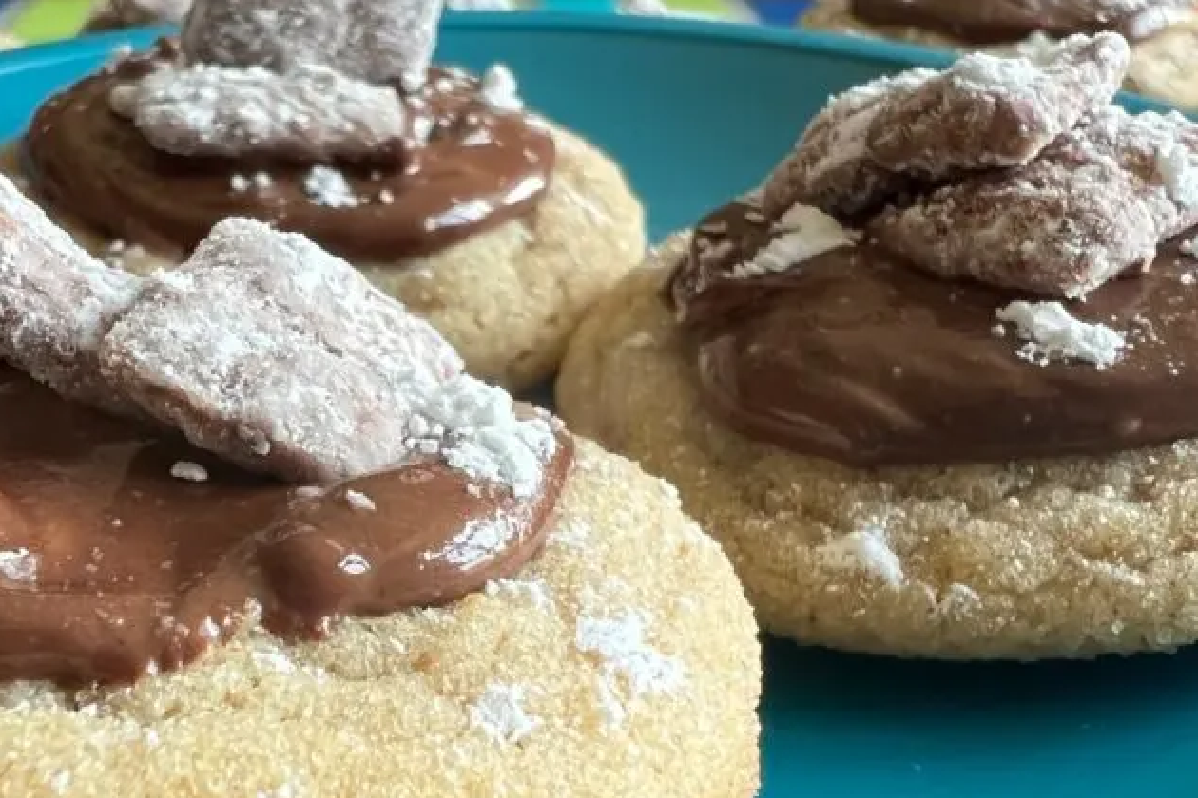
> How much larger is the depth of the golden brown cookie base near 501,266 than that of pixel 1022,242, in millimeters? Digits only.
46
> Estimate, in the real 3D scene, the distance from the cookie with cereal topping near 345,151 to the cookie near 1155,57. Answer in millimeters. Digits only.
124
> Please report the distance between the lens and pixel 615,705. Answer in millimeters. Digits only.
177
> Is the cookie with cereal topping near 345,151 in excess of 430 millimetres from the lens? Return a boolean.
false
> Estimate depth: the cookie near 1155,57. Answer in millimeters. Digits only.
320
